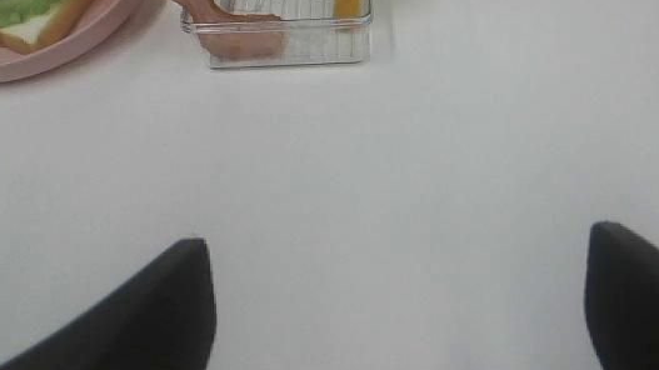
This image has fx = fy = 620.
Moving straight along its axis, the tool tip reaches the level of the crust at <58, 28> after 37 cm.
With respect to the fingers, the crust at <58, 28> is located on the left.
